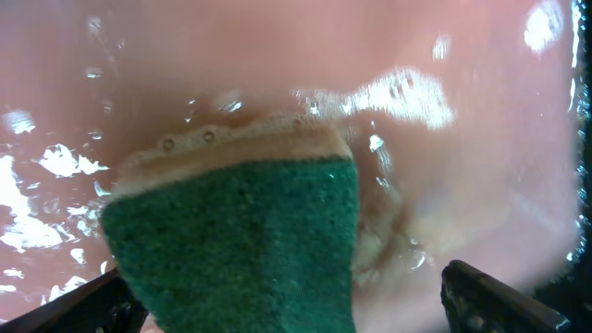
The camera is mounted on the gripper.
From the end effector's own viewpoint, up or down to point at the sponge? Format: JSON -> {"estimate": "up"}
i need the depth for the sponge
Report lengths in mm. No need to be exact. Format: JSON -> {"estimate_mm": 70}
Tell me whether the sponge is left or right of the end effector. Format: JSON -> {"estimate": "left"}
